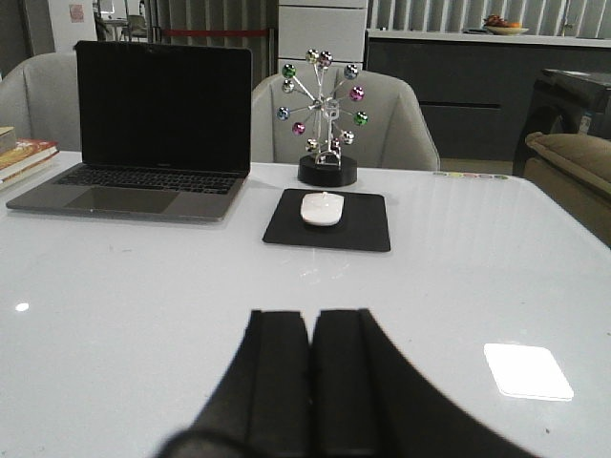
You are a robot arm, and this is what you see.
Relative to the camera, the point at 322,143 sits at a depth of 33.8 inches.
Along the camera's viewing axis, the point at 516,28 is 116.0 inches out.
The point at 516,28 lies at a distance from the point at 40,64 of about 109.5 inches.
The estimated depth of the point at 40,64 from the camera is 45.1 inches.
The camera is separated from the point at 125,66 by 30.7 inches.
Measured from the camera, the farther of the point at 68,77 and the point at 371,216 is the point at 68,77.
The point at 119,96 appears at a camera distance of 31.2 inches.
